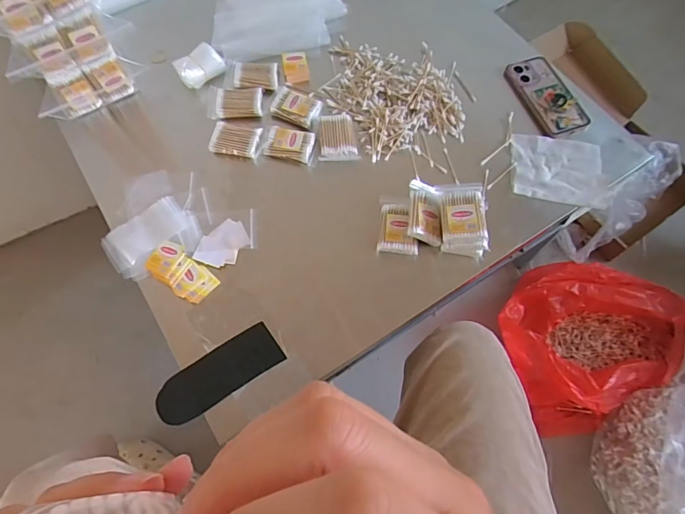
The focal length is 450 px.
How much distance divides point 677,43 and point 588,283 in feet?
3.111

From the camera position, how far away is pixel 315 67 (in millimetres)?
784

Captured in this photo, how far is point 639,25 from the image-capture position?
142.1cm

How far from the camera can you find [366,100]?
0.732 meters

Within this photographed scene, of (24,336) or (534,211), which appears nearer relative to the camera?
(534,211)

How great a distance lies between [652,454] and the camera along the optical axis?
0.825 metres

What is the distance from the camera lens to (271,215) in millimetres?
665

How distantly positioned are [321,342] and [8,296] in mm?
935

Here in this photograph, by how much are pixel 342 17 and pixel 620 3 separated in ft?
3.735

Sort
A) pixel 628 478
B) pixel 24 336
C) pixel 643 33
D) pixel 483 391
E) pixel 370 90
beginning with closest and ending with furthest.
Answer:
pixel 483 391 < pixel 370 90 < pixel 628 478 < pixel 24 336 < pixel 643 33

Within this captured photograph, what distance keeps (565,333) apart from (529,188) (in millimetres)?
490

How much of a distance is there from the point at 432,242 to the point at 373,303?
125 millimetres

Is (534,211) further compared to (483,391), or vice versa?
(534,211)

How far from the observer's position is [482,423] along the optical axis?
0.502 m

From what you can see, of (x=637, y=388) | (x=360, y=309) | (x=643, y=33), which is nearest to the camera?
(x=360, y=309)

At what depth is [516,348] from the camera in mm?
965

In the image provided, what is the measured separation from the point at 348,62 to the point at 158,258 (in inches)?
18.05

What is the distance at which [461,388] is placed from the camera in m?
0.539

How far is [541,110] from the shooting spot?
0.730 m

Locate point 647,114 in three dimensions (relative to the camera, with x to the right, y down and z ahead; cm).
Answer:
(99.9, -46.6, 145.8)

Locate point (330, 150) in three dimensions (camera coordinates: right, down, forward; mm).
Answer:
(-19, -166, 695)

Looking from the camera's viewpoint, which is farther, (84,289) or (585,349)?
(84,289)

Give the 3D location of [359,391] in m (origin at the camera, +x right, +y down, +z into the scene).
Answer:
(0.039, 0.313, 1.034)
